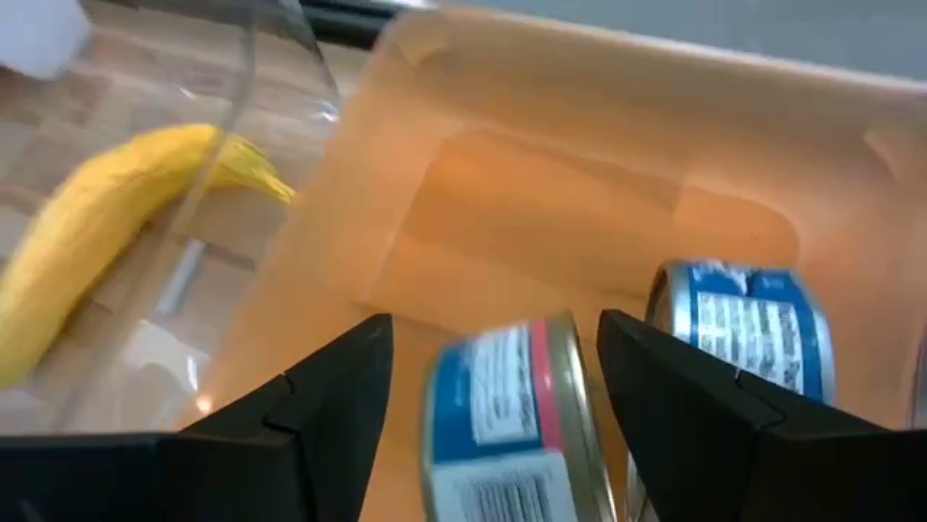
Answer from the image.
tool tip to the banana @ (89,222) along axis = 12 cm
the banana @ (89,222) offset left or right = 19 cm left
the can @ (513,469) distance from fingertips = 3 cm
